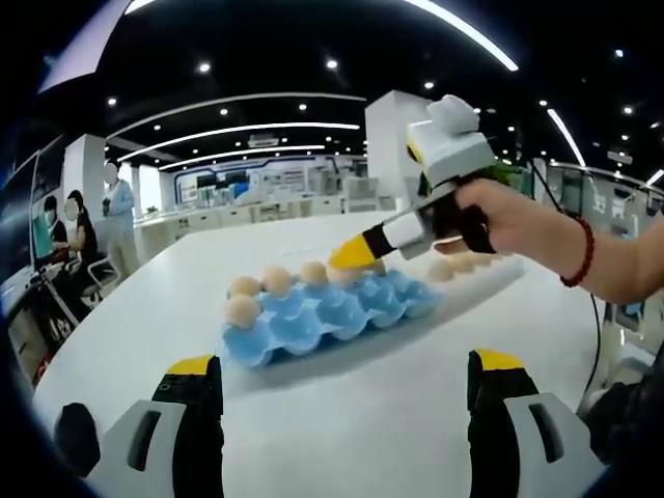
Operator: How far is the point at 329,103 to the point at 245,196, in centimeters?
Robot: 295.9
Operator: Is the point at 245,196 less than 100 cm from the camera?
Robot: nope
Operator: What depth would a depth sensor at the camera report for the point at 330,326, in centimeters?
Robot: 19.4
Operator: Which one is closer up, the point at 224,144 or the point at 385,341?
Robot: point at 385,341
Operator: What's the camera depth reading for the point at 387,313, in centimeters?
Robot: 22.0
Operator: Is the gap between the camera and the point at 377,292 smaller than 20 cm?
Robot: nope
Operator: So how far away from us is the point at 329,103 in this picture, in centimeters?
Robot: 394.7
